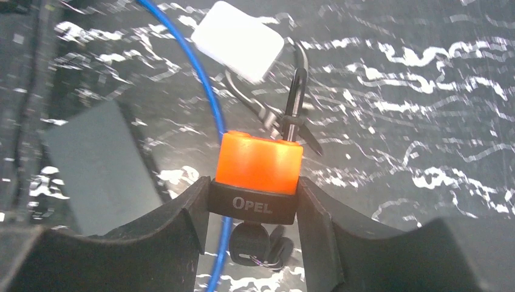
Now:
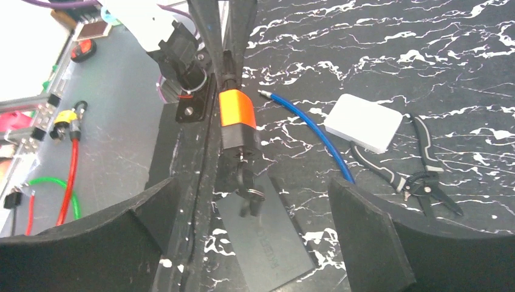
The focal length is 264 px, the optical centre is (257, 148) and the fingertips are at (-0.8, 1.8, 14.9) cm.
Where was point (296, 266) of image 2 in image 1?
[142, 209]
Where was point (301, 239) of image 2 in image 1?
[151, 180]
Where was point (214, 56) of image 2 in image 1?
out of view
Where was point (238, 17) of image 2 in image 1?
out of view
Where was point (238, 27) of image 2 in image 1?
out of view
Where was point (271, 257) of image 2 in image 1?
[114, 200]
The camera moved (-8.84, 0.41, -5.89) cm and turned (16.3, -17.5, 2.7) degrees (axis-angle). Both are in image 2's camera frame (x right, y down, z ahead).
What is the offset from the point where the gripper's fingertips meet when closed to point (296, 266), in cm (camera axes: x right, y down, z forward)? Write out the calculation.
Match in image 1: (142, 209)
Lens distortion: small
Corrected for the turn = (142, 209) rotated by (-16.3, 17.5, -2.7) degrees = (227, 291)
Shift in x = 227 − 296 = -69 px
Pixels from centre = 227 − 257 = -30 px
Depth = (focal length × move right − pixels from centre × move ahead) / shift = (264 × (-8.84) − (-30) × (-5.89)) / (-69) = (-2333.76 − 176.7) / (-69) = -2510.46 / (-69) = 36.4 cm
Right of the camera = (x − centre x) × depth / focal length = (296 − 257) × 36.4 / 264 = 5.4 cm
Down from the camera = (y − centre y) × depth / focal length = (266 − 148) × 36.4 / 264 = 16.3 cm
From the fingertips = (right, down, depth) − fingertips = (5.4, 16.3, 36.4) − (-0.8, 1.8, 14.9) = (6.2, 14.5, 21.5) cm
Would the fingertips close on that exact spot? no
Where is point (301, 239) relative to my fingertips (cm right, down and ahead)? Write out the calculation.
Match in image 1: (151, 180)
Lens distortion: small
Corrected for the turn = (151, 180) rotated by (-16.3, 17.5, -2.7) degrees = (236, 260)
Shift in x = 236 − 301 = -65 px
Pixels from centre = 236 − 257 = -21 px
Depth = (focal length × move right − pixels from centre × move ahead) / shift = (264 × (-8.84) − (-21) × (-5.89)) / (-65) = (-2333.76 − 123.69) / (-65) = -2457.45 / (-65) = 37.8 cm
Right of the camera = (x − centre x) × depth / focal length = (301 − 257) × 37.8 / 264 = 6.3 cm
Down from the camera = (y − centre y) × depth / focal length = (239 − 148) × 37.8 / 264 = 13.0 cm
From the fingertips = (right, down, depth) − fingertips = (6.3, 13.0, 37.8) − (-0.8, 1.8, 14.9) = (7.1, 11.2, 22.9) cm
Would the fingertips close on that exact spot? no
